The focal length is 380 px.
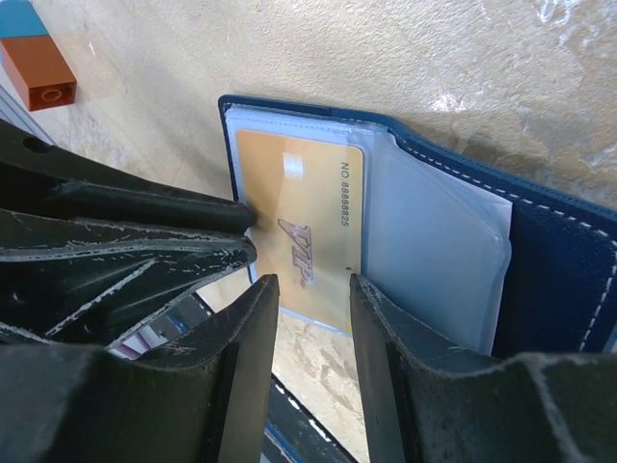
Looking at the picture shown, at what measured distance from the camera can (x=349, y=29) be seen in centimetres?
11.5

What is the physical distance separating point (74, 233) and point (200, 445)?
86 millimetres

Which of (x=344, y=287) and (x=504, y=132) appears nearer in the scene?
(x=504, y=132)

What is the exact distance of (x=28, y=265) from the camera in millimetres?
126

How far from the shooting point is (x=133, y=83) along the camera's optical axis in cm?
22.0

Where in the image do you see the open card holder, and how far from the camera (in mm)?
[559,281], 99 mm

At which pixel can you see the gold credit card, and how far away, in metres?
(298, 203), 0.148 metres

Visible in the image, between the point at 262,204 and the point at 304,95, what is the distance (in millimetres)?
48

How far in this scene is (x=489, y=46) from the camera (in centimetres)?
9.2

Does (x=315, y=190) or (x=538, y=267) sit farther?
(x=315, y=190)

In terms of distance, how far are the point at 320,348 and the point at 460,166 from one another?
0.134m

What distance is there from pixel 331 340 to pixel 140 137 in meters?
0.176

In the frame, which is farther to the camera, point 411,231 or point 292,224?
point 292,224

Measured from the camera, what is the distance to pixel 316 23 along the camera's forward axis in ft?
0.399

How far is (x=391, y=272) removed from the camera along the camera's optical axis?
0.136 metres

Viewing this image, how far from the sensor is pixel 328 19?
4.67 inches

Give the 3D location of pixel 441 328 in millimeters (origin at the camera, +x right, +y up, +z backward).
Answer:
(43, -31, -130)

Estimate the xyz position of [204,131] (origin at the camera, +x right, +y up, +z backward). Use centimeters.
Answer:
(-5.6, 5.3, -19.1)

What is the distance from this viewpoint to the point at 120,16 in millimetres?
199
